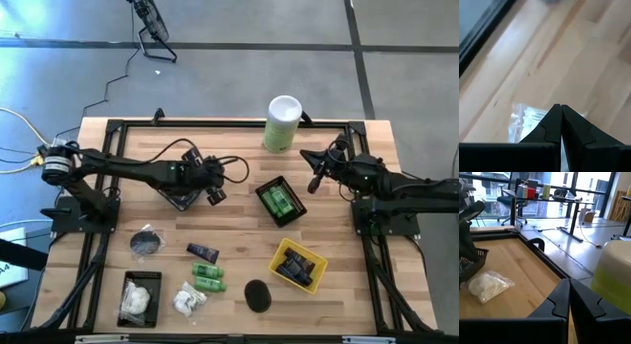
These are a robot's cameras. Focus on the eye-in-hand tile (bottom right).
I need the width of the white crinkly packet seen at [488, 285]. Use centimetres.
about 9.6 centimetres
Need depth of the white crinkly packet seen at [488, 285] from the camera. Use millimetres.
about 397 millimetres
